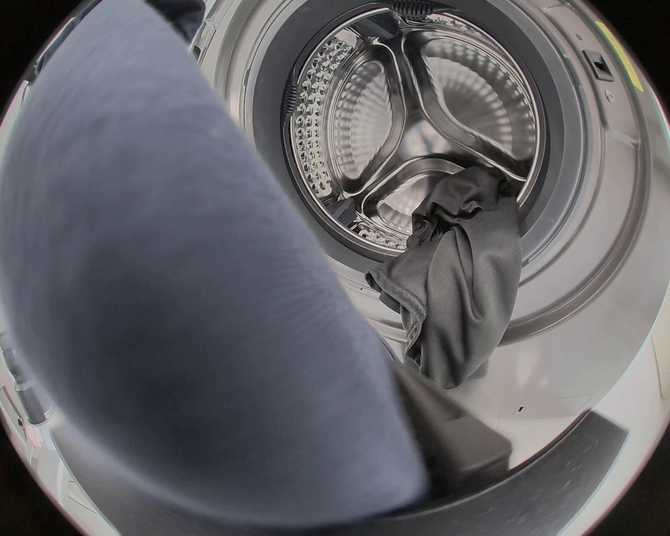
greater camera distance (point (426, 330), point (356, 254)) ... point (356, 254)
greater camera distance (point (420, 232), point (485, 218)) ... point (420, 232)
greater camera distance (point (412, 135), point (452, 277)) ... point (412, 135)
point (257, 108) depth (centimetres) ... 15.4
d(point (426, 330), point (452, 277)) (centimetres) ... 4.9
